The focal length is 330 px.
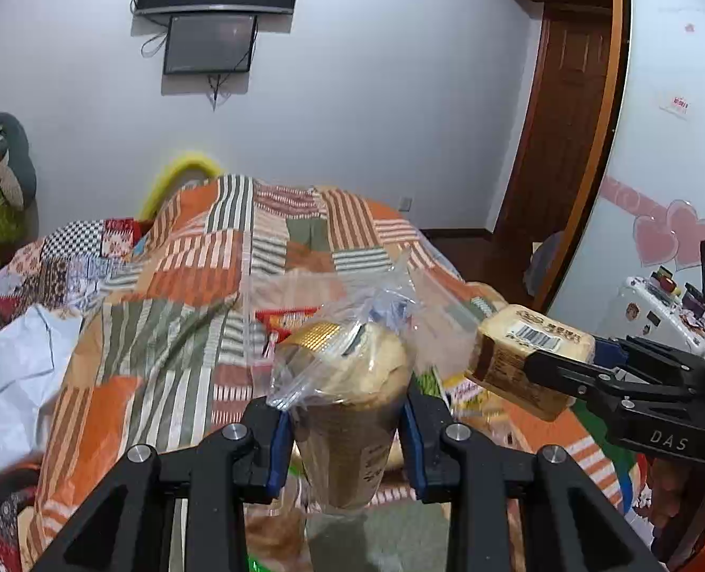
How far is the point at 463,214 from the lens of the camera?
2.289 m

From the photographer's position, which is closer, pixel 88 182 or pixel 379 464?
pixel 379 464

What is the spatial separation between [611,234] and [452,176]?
1.208 m

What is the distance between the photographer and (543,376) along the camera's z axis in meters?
0.147

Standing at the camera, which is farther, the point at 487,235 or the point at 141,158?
the point at 487,235

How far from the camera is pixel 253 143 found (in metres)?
1.424

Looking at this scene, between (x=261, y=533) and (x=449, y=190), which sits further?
(x=449, y=190)

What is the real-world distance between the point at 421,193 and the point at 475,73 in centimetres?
90.5

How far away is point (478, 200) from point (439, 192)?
42.4cm

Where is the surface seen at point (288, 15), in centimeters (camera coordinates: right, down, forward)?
(-29.1, -125.2, 110.0)

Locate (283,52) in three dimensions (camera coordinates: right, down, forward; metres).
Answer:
(-0.317, -1.091, 1.214)

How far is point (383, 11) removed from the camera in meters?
1.241

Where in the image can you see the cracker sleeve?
[353,423]

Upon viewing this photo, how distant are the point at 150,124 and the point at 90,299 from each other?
0.928m

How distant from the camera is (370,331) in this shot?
98 mm

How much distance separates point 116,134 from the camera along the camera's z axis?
1.078m

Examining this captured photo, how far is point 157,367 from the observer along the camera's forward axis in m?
0.312

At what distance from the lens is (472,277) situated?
191.1 centimetres
